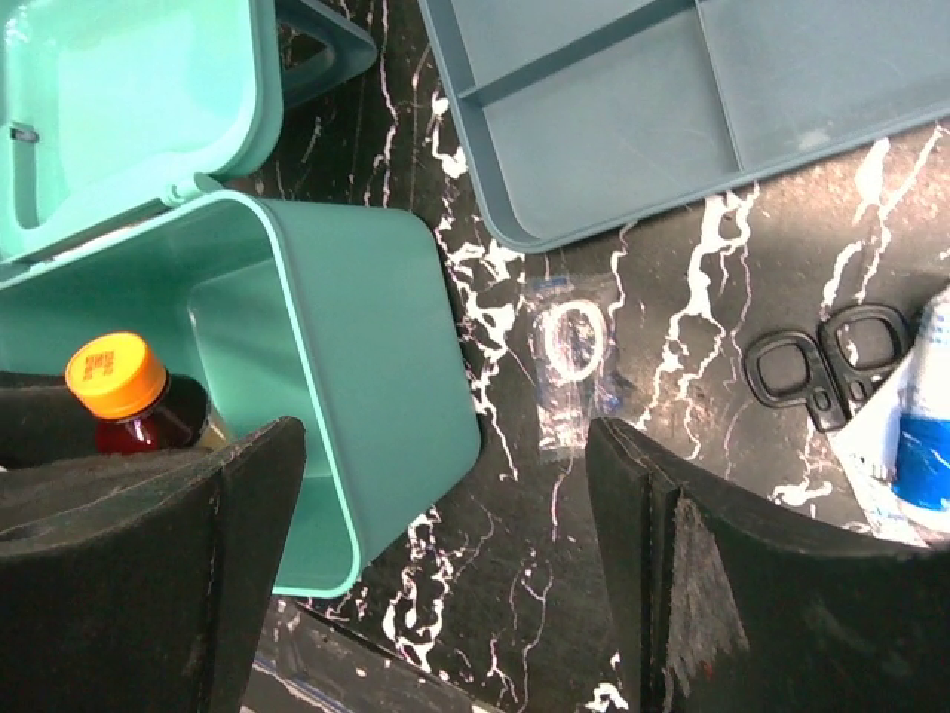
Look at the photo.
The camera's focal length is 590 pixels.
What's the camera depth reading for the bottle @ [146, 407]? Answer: ~214 millimetres
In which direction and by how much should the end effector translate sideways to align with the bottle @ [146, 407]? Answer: 113 millimetres left
